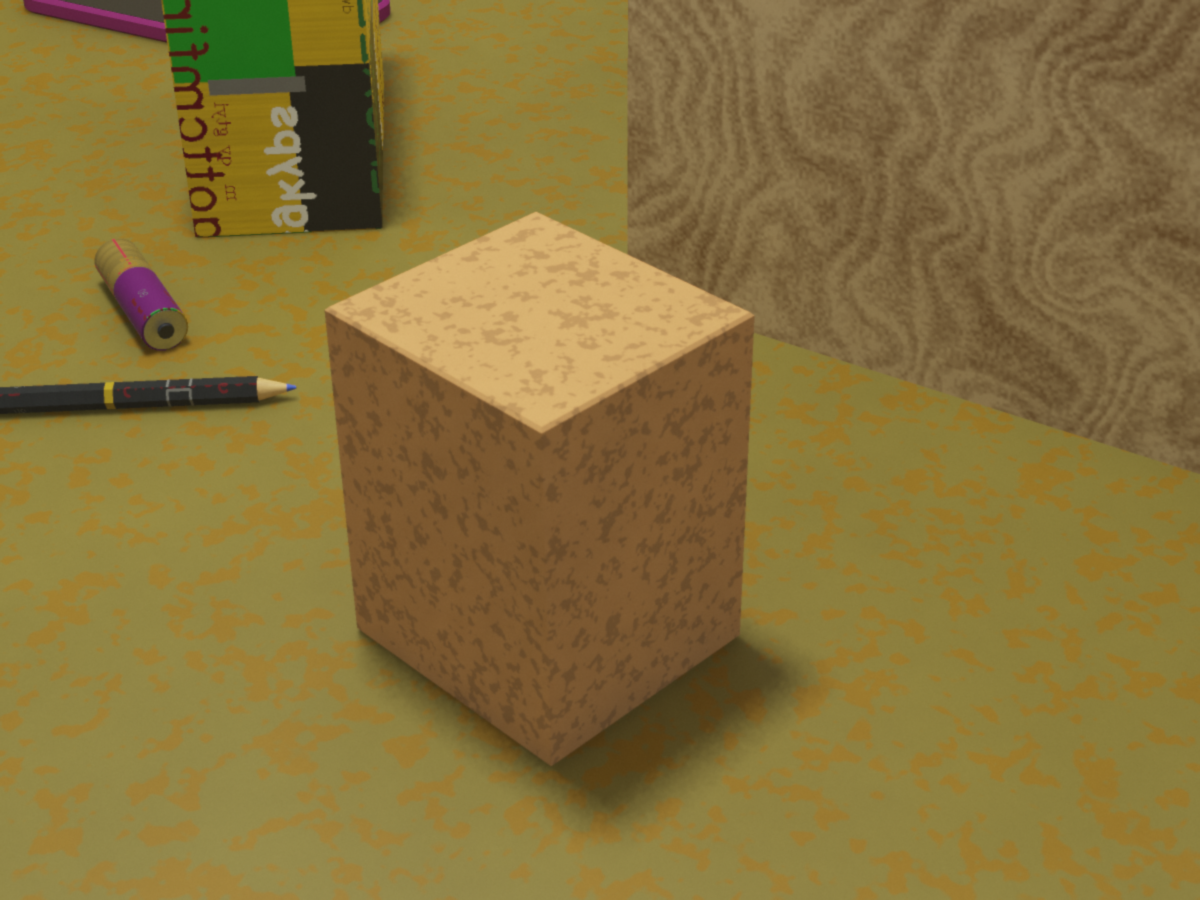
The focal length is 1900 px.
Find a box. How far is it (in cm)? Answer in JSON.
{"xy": [544, 475], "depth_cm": 37.8}
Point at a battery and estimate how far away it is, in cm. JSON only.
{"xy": [141, 294], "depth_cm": 56.9}
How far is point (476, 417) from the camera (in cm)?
38.6
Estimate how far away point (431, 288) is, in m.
0.417
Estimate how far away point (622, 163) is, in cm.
67.1
